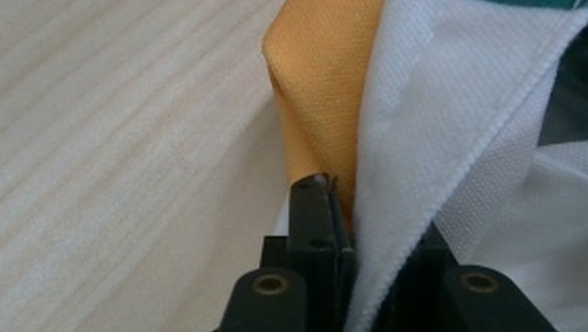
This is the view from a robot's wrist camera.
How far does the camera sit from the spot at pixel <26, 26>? The camera is 13.3 cm from the spot at pixel <26, 26>.
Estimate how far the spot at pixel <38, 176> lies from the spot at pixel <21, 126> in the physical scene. Looks like 1.5 cm.
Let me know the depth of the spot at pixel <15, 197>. About 12.1 cm from the camera.
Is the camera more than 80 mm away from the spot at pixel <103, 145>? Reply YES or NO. YES
